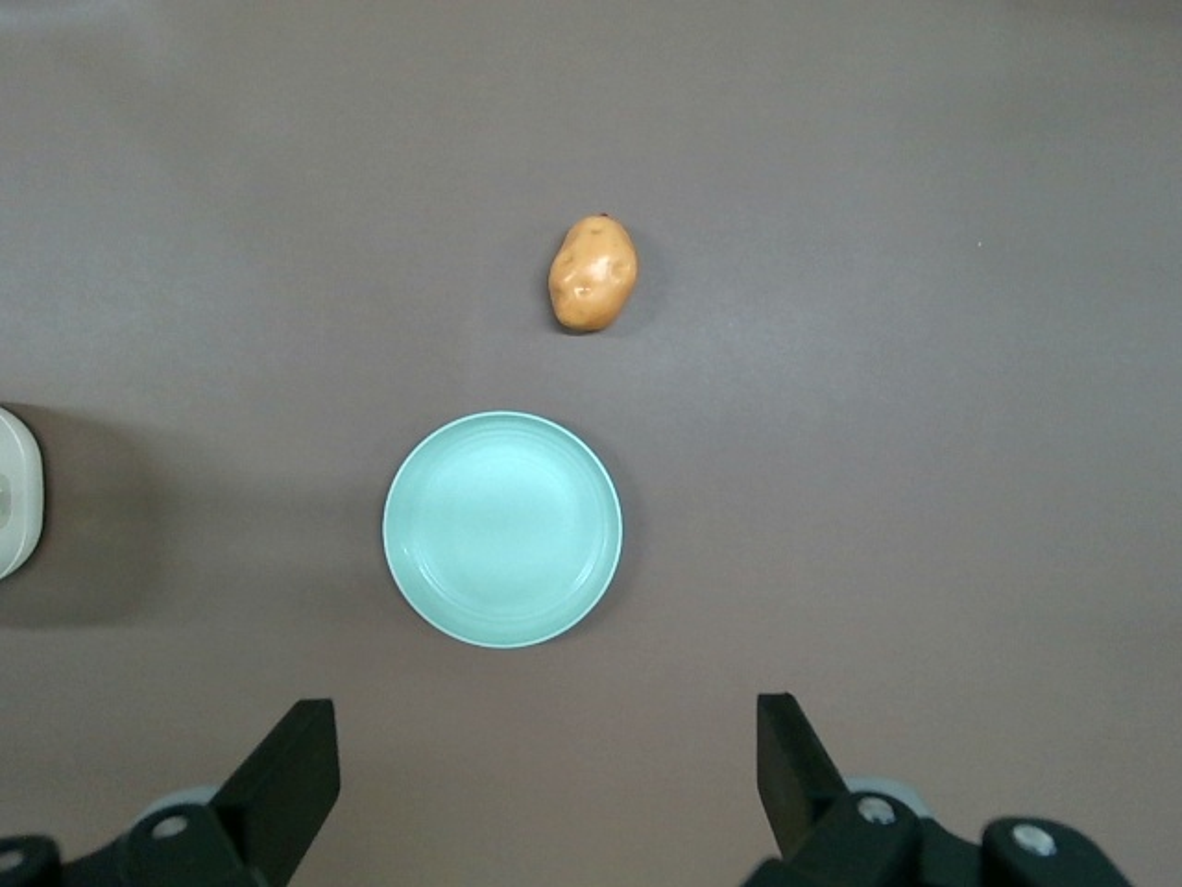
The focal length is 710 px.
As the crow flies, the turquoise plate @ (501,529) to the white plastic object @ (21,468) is 38.5 centimetres.
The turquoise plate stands 1.8 centimetres high.
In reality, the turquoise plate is 19.7 centimetres wide.
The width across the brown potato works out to 6.5 centimetres.
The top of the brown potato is 5.4 centimetres above the tabletop.
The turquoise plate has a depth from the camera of 60.4 centimetres.
